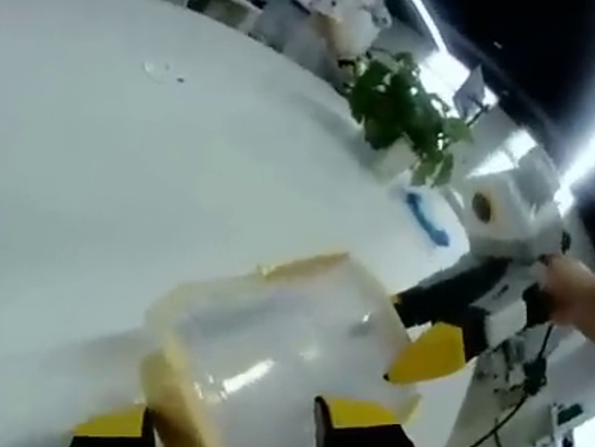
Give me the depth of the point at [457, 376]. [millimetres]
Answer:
455 mm
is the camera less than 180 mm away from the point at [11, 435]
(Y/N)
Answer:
Y
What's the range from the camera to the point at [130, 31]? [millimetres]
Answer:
424 mm
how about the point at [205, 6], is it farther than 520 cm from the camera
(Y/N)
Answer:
N
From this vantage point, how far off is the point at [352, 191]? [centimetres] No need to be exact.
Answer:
57 cm
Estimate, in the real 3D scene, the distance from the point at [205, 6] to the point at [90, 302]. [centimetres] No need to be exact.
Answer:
378 cm
